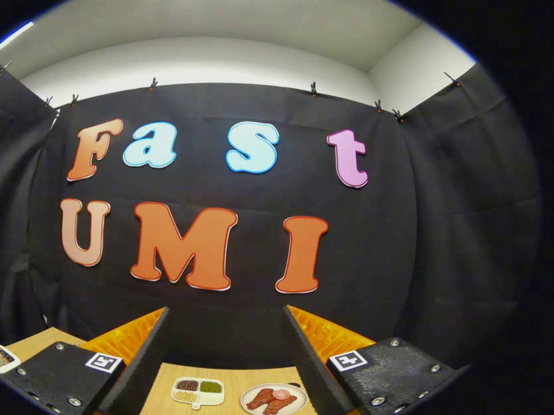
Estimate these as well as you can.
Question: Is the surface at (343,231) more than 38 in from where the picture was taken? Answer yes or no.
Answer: no

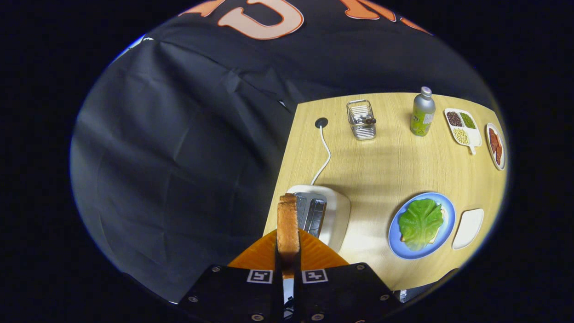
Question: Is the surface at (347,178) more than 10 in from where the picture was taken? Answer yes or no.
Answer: yes

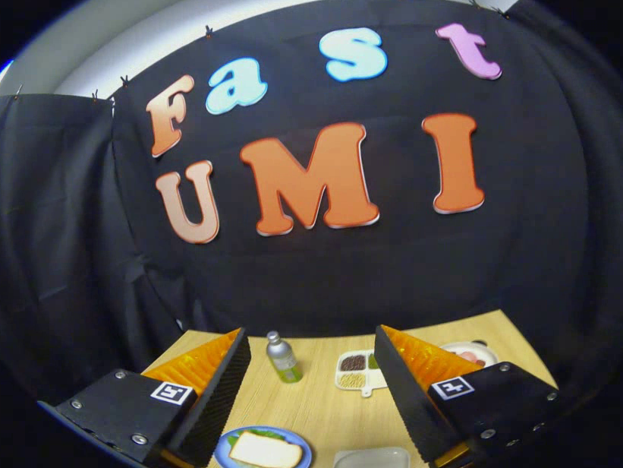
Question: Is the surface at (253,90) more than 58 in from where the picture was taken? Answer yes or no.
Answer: no

